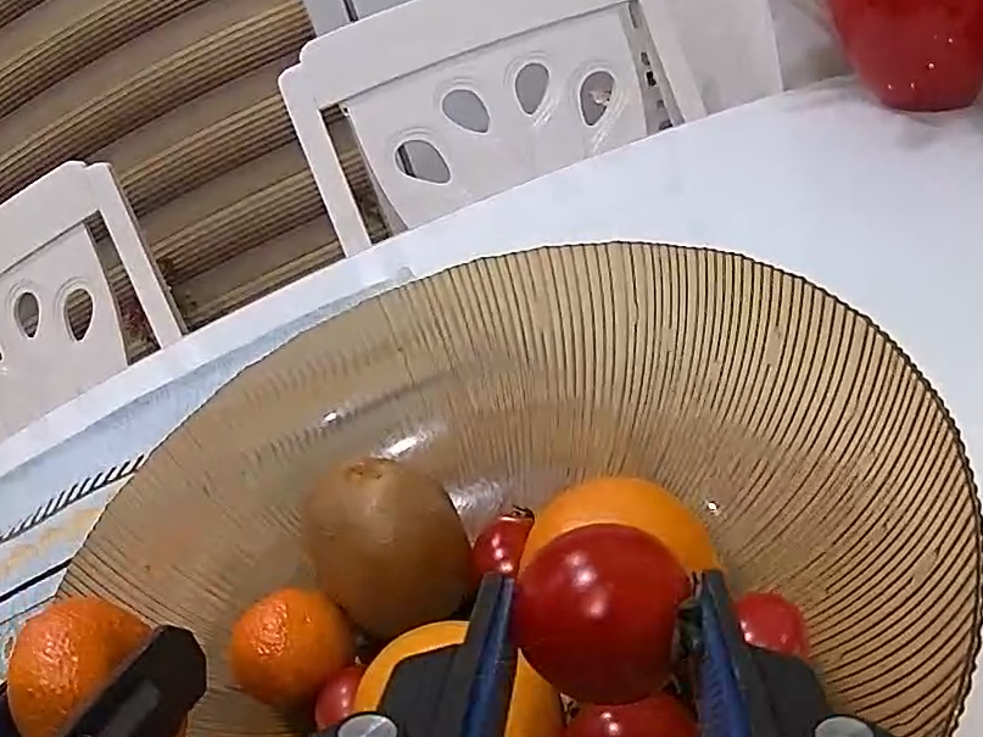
The orange near column 291, row 638 lies at roughly twenty centimetres from the camera.
The distance from the camera to the brown bowl near column 711, row 374 is twenty-four centimetres.
From the orange near column 291, row 638 to the brown bowl near column 711, row 374 it is sixteen centimetres.
The range from the camera to the tomato near column 603, row 595 is eleven centimetres.
